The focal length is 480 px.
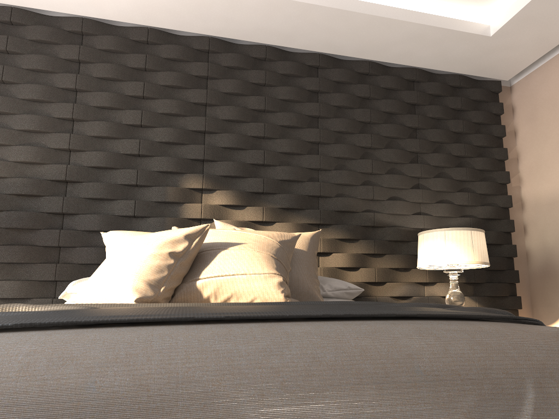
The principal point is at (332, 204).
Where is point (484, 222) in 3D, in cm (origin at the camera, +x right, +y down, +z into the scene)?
(119, 14, 376)

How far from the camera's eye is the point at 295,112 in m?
3.48

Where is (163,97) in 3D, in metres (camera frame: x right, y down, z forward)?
(-1.12, -0.72, 3.20)

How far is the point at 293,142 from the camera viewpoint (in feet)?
11.1

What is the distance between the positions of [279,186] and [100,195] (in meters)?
1.12

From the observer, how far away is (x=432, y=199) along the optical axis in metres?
3.65

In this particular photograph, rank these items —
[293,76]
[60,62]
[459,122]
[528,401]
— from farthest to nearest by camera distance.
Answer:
[459,122] → [293,76] → [60,62] → [528,401]

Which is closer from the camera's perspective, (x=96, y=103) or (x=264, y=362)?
(x=264, y=362)

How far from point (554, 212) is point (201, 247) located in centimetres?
269

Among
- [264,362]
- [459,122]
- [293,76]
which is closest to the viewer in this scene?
[264,362]

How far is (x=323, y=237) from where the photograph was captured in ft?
11.0

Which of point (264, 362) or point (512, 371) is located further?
point (512, 371)

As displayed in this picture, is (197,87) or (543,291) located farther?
(543,291)

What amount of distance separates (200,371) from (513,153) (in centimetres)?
368

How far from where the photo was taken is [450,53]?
3640 millimetres

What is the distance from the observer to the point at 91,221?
2.89 meters

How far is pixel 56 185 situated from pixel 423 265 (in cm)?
231

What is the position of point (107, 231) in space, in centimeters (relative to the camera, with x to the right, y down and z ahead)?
(-137, 16, 291)

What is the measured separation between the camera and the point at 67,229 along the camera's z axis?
285 centimetres

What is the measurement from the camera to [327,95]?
357 cm

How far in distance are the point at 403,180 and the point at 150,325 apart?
2685mm

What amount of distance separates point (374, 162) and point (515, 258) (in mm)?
1407

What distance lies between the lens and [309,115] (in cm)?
349
